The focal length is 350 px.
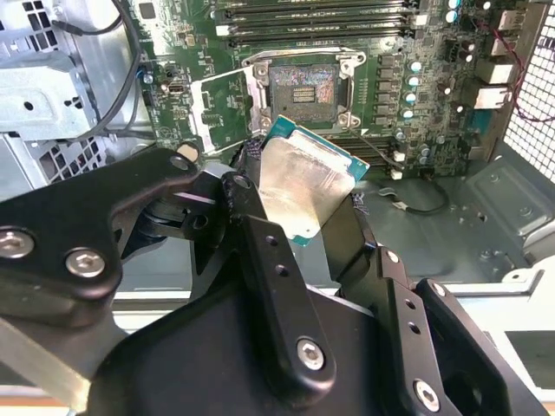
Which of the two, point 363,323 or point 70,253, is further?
point 363,323

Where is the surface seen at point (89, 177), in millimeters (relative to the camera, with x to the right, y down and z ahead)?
(-44, -7, 80)

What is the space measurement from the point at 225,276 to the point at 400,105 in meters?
0.27

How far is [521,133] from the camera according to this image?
261mm

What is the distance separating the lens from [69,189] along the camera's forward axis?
0.243 ft

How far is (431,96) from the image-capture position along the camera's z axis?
30.0 cm

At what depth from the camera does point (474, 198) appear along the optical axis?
283 mm

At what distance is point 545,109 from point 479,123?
7.0cm

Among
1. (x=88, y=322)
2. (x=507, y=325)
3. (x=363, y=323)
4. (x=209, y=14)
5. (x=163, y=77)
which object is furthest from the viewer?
(x=163, y=77)

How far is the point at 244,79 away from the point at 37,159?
0.18 m

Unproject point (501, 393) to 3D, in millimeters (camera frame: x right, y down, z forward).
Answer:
(53, 44, 80)

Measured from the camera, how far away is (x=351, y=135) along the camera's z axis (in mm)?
323

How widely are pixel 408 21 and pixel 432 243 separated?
175mm

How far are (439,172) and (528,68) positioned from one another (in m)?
0.12

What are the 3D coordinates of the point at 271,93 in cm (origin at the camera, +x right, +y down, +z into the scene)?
(-0.3, -9.8, 29.8)

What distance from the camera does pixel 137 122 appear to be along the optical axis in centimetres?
33.7

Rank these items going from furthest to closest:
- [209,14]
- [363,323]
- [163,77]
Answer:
[163,77] > [209,14] > [363,323]

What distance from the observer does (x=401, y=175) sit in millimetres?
348

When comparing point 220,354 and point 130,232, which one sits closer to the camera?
point 220,354

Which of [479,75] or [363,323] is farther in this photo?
[479,75]

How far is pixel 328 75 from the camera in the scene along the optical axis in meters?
0.29

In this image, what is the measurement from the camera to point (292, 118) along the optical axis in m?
0.31

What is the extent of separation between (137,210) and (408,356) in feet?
0.23
